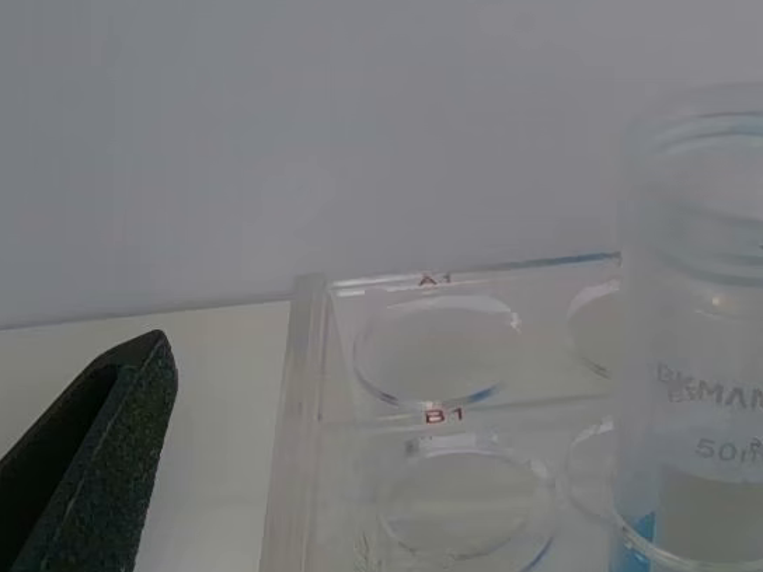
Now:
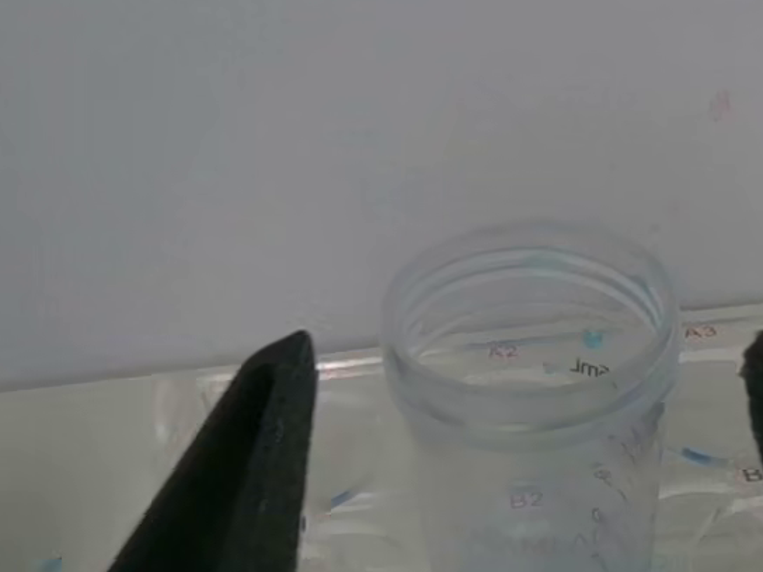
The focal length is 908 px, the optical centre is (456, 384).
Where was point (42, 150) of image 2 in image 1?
[144, 59]
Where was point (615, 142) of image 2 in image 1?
[733, 44]
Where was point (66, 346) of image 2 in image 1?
[157, 271]
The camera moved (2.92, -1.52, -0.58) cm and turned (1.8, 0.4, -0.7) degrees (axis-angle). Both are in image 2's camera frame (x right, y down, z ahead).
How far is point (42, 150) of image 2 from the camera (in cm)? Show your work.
In image 1: (144, 59)
Lens distortion: small
Corrected for the turn = (144, 59) rotated by (-1.8, -0.4, 0.7) degrees = (144, 86)
Parallax in x = 144 - 42 = 102 px
Pixels from centre = 144 - 456 = -312 px
Depth = (focal length * move right - pixels from centre * move ahead) / parallax = (908 * 2.92 - (-312) * (-0.58)) / 102 = (2651.36 - 180.96) / 102 = 2470.4 / 102 = 24.2 cm
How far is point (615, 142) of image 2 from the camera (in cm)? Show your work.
In image 1: (733, 44)
Lens distortion: small
Corrected for the turn = (733, 44) rotated by (-1.8, -0.4, 0.7) degrees = (727, 80)
Parallax in x = 727 - 615 = 112 px
Pixels from centre = 727 - 456 = 271 px
Depth = (focal length * move right - pixels from centre * move ahead) / parallax = (908 * 2.92 - 271 * (-0.58)) / 112 = (2651.36 - (-157.18)) / 112 = 2808.54 / 112 = 25.1 cm
